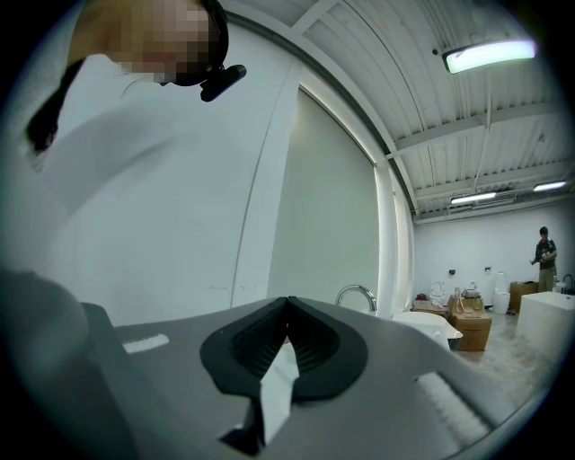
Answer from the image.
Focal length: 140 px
Figure out whether the spot at pixel 172,282 or the spot at pixel 269,132 is nearer the camera. -> the spot at pixel 172,282
dist the spot at pixel 337,271 to the spot at pixel 305,230? Give it in cm. Roughly is fine. -> 40 cm
Which is closer to the camera if you compare the spot at pixel 337,271 and the spot at pixel 342,130? -> the spot at pixel 337,271
quick check: the spot at pixel 305,230 or the spot at pixel 170,208 closer to cam? -> the spot at pixel 170,208
